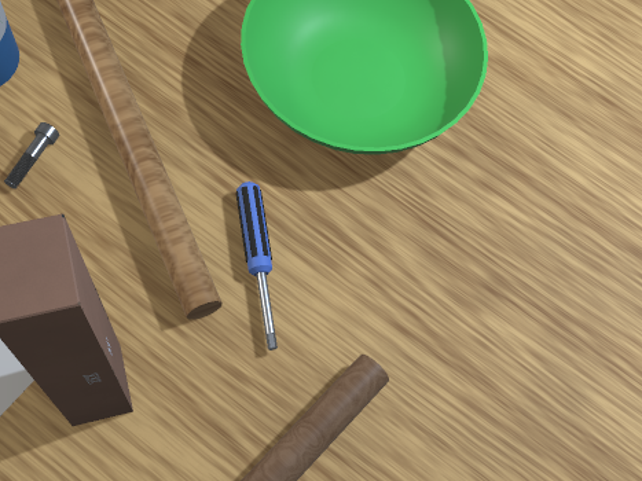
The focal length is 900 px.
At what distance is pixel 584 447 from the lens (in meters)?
0.584

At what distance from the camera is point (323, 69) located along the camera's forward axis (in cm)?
68.2

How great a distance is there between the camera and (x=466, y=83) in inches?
25.78

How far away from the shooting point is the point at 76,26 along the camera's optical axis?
2.156 feet

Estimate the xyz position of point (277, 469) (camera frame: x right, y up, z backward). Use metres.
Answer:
(-0.026, -0.137, -0.539)

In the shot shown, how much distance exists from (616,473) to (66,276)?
37.8 centimetres

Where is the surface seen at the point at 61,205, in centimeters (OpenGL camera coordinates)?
(-17.9, 2.4, -62.5)

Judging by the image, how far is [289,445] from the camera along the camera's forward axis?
1.790 feet

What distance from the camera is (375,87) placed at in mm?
679

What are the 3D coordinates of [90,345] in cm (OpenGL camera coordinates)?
(-11.2, -5.1, -43.8)

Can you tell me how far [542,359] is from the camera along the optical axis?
60.6 cm

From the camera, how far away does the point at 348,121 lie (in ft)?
2.180

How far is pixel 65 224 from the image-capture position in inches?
15.89
